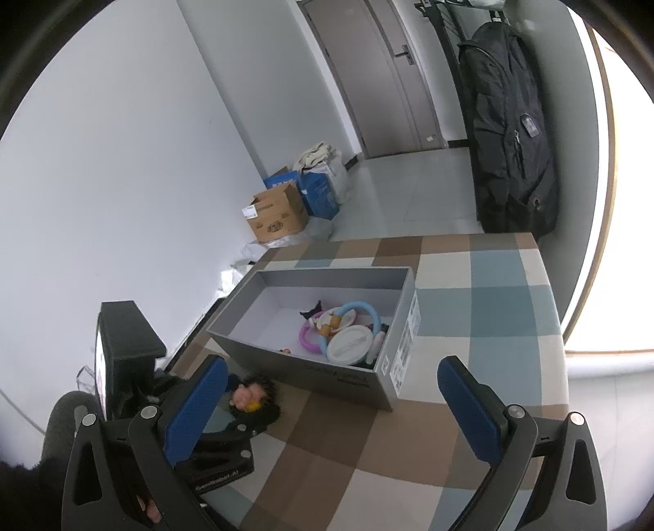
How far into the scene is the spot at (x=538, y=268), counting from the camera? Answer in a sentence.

The camera is 208 millimetres from the spot at (x=538, y=268).

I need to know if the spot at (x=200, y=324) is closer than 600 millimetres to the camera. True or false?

false

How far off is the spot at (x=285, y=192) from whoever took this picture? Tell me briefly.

Roughly 1112 millimetres.

